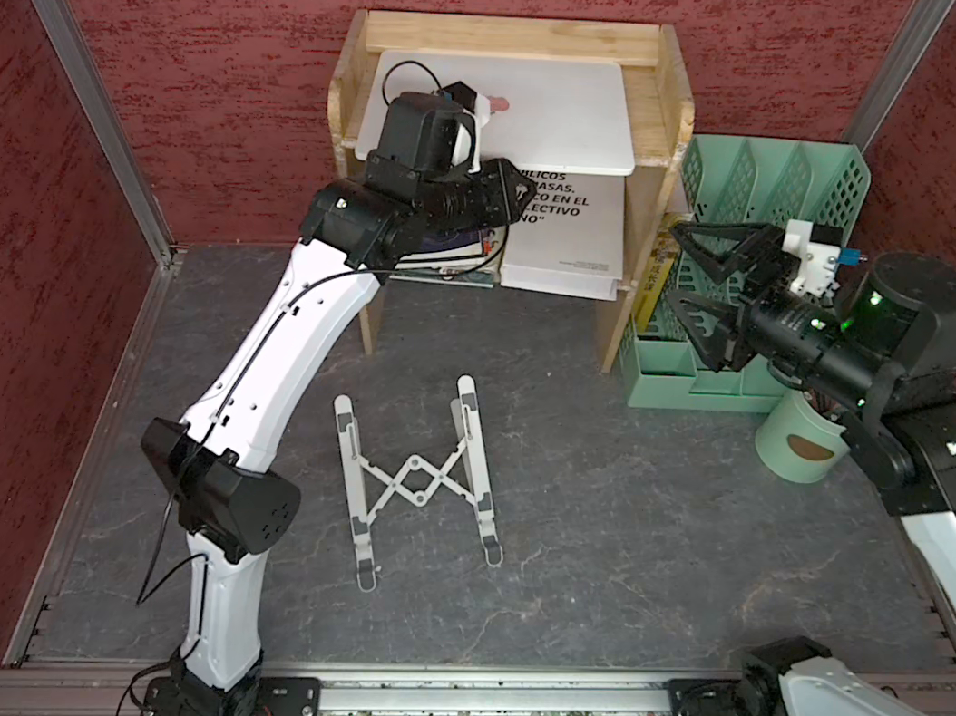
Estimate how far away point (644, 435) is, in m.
0.996
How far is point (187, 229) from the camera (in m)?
1.240
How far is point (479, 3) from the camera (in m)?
0.905
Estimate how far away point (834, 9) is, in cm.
91.9
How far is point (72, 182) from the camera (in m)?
0.977
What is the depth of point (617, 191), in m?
0.952
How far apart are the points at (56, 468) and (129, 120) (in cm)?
54.6
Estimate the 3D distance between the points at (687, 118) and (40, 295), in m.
0.862
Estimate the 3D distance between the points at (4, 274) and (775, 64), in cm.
110.9
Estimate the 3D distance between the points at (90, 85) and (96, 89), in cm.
1.2
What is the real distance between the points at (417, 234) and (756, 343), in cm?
29.5
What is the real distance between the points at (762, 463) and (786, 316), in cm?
52.9
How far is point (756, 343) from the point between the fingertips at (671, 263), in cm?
11.2
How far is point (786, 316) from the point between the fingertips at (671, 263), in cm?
12.2
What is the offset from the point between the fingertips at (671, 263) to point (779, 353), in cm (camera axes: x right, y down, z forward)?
5.6, 7.9, -9.1
